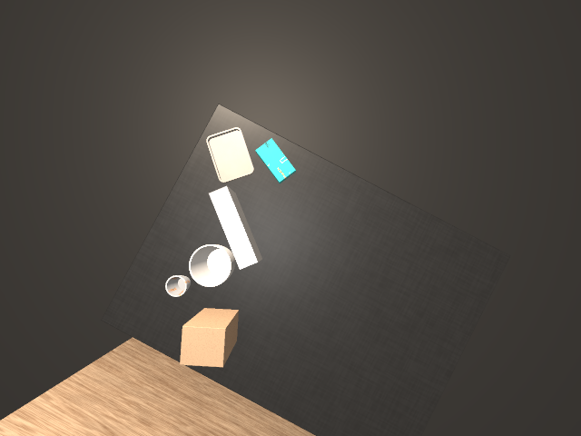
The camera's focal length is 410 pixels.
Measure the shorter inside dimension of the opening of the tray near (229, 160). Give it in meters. 0.08m
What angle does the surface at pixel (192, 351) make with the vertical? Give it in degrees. 90 deg
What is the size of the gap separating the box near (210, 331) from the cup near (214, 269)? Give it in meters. 0.07m
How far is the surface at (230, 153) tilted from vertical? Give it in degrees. 90 deg
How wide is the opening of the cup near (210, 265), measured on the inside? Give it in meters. 0.08m
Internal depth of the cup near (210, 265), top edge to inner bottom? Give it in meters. 0.13m
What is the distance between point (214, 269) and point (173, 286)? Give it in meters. 0.10m
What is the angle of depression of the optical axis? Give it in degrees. 87 deg
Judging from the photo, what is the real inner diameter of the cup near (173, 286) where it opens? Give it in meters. 0.04m
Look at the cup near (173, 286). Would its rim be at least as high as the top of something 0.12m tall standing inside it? no
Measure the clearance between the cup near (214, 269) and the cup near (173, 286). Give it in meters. 0.03m
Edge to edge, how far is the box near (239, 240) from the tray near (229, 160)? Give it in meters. 0.03m
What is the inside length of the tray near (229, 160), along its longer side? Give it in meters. 0.11m
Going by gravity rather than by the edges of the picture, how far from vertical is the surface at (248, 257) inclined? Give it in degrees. 90 deg
